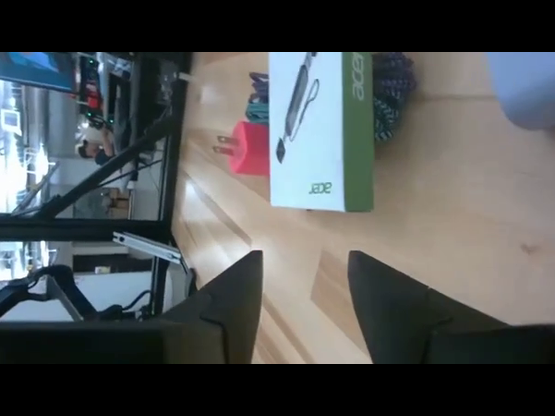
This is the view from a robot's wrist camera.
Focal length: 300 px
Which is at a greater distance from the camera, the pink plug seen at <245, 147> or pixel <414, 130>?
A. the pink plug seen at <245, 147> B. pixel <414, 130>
A
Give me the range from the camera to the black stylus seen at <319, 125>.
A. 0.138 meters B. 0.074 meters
A
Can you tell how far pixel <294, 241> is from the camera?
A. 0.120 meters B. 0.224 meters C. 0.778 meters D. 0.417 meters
B
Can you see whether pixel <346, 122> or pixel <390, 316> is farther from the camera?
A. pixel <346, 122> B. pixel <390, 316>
A
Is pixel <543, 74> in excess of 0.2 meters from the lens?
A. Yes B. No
B
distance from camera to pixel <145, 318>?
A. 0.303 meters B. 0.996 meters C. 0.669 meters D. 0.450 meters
C
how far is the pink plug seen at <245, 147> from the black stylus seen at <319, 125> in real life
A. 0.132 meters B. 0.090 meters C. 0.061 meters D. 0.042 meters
B
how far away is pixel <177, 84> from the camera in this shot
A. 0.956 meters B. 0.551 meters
B
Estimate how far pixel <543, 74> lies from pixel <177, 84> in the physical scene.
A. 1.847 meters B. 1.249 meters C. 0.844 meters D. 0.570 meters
D
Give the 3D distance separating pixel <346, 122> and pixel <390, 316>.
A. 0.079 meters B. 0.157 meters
A
